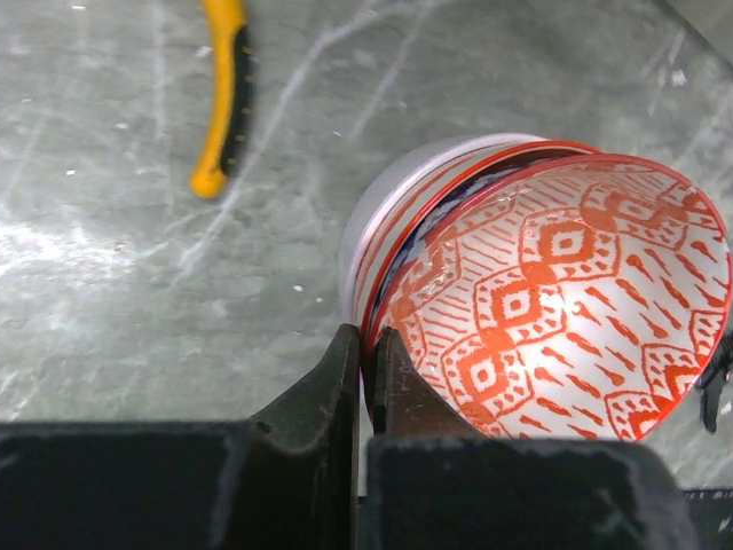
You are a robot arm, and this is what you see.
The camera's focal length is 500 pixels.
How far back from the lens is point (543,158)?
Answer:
The depth is 5.4 inches.
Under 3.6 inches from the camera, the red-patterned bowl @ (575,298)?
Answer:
no
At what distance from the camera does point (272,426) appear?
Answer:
3.0 inches.
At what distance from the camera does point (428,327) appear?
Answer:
6.5 inches.
